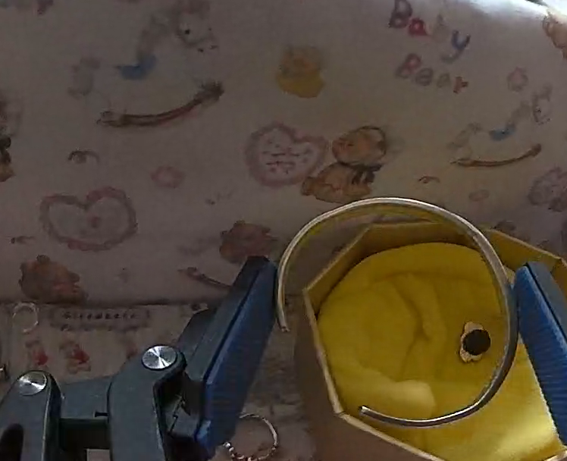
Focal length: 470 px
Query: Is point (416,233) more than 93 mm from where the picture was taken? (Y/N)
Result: Y
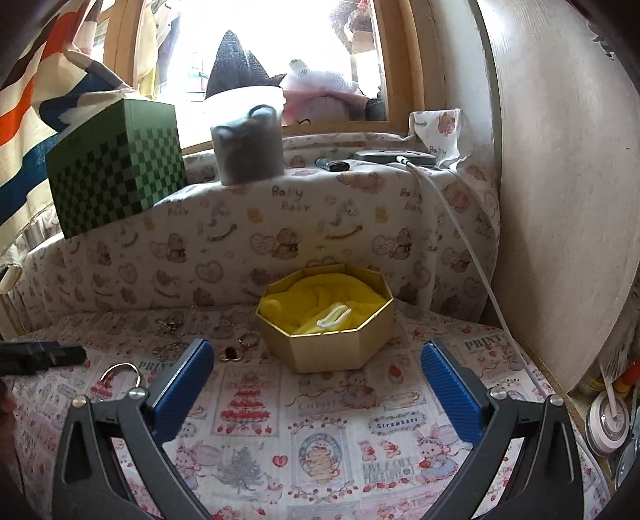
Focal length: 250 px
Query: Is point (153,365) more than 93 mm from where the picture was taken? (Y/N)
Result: Y
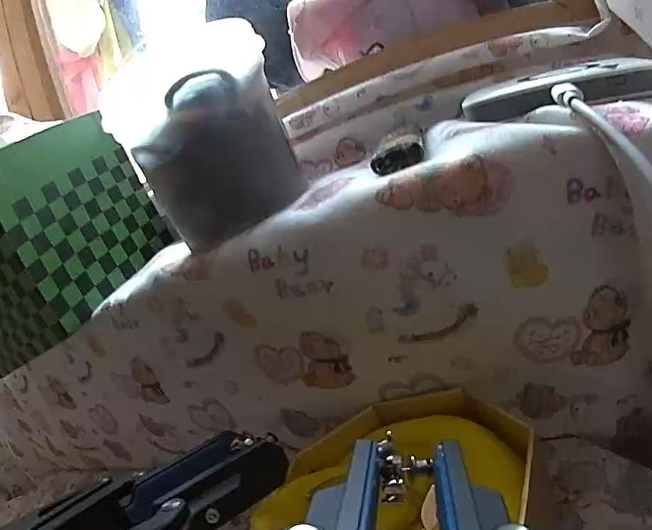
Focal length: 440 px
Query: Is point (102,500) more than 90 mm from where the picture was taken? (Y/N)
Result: Y
